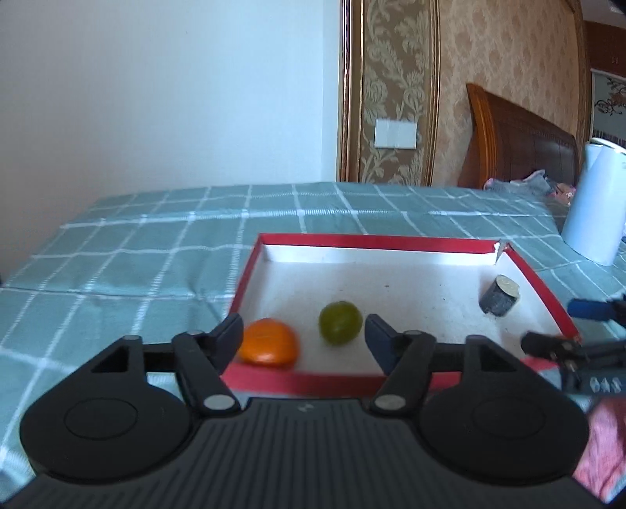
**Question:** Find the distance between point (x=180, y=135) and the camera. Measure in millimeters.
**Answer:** Roughly 701 mm from the viewpoint.

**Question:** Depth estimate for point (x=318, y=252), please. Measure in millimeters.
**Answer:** Its depth is about 330 mm.

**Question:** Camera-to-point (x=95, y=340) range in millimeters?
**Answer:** 206 mm from the camera.

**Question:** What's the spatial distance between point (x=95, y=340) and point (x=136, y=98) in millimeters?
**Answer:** approx 676 mm

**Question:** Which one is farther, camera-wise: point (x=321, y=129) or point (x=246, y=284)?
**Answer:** Point (x=321, y=129), I'd say.

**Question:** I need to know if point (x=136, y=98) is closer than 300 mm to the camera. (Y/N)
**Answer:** N

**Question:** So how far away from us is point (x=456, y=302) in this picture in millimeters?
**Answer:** About 270 mm.

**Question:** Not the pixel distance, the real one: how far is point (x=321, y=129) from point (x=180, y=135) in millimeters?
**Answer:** They're about 416 mm apart.

